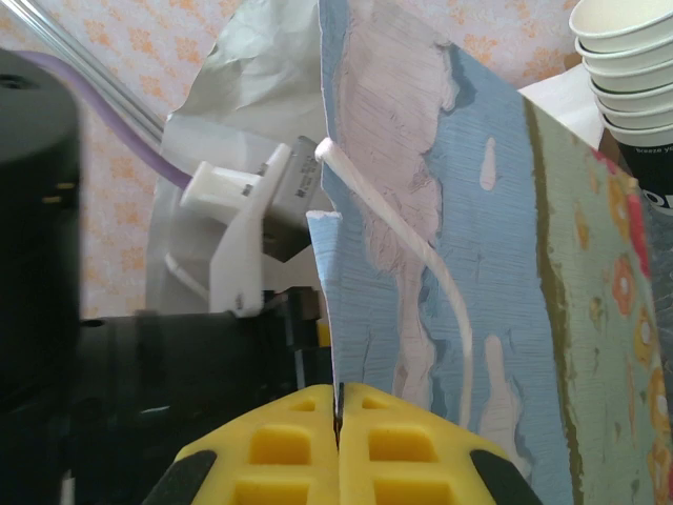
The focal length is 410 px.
Q: what is distance of point [456, 113] to the camera
[millimetres]
A: 145 millimetres
Q: what is distance of point [151, 445] to the camera
[millimetres]
A: 106 millimetres
Q: what is distance of point [166, 339] to the camera
[millimetres]
A: 120 millimetres
Q: what is distance of point [390, 363] to the camera
[millimetres]
A: 107 millimetres
Q: what is distance of point [97, 417] to the camera
[millimetres]
A: 101 millimetres
Q: what is distance of point [265, 461] to the camera
[millimetres]
A: 73 millimetres
